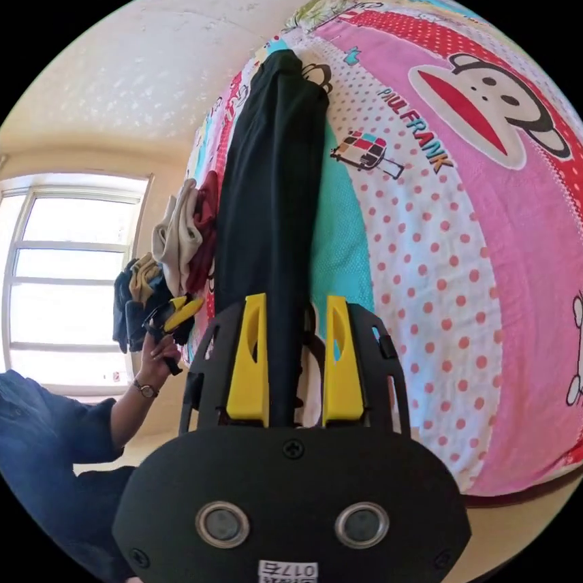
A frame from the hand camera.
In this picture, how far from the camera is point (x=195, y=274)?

~52.5 centimeters

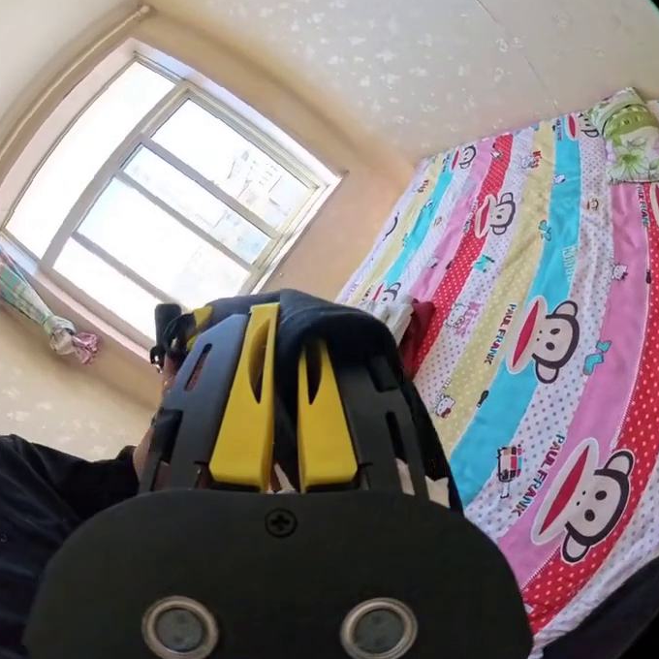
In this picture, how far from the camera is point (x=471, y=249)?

~95.3 centimeters

